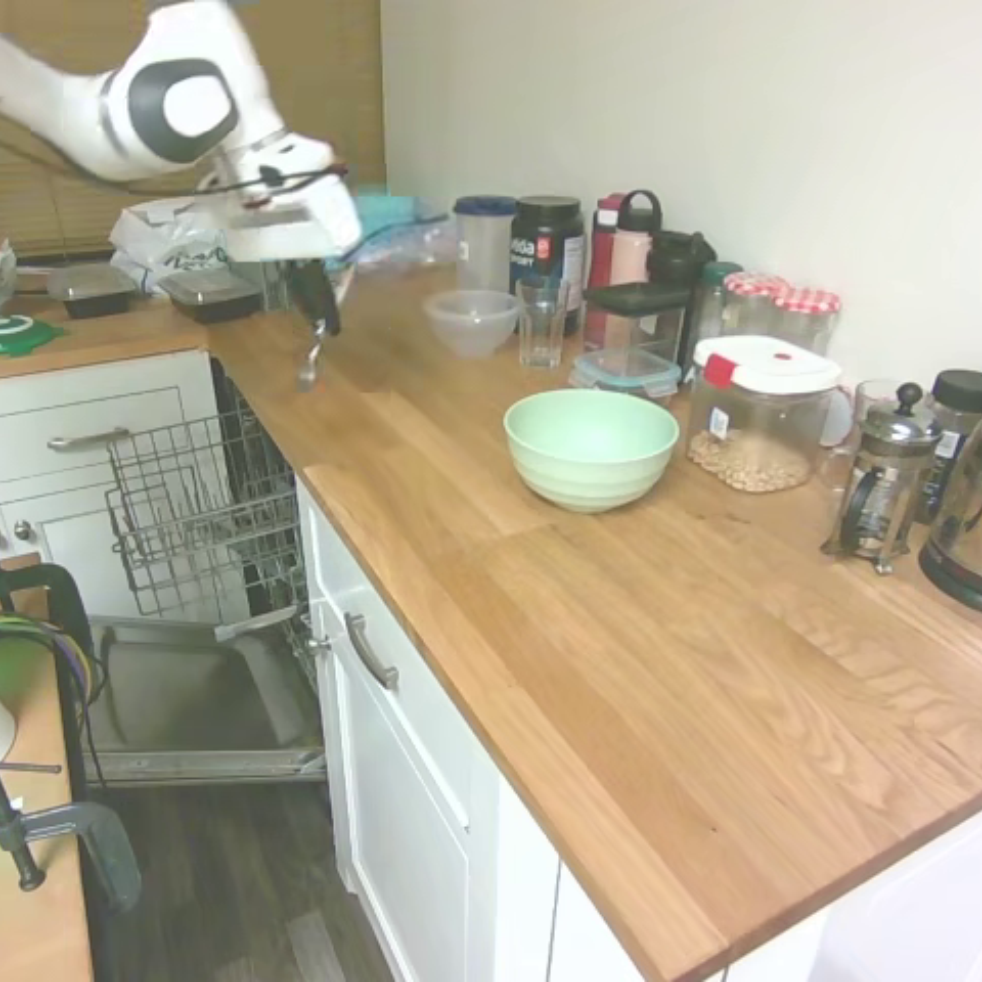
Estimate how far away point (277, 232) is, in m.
0.867
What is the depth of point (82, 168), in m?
0.790
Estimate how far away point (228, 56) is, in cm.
75.7
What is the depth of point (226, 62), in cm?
75.7
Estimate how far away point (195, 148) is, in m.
0.735
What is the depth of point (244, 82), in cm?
77.3
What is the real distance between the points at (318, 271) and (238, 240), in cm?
10.5
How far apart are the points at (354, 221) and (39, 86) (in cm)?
30.8
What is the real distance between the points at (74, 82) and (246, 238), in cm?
21.8
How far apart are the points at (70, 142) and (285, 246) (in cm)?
22.3
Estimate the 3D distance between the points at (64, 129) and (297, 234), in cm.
23.4
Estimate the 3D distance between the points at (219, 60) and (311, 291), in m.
0.244
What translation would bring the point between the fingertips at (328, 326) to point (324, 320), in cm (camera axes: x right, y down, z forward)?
-0.1, -0.3, -2.1
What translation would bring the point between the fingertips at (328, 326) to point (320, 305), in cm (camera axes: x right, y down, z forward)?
-0.4, -1.7, -3.3
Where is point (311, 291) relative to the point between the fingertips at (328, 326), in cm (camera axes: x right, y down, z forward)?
-1.2, -3.1, -4.1
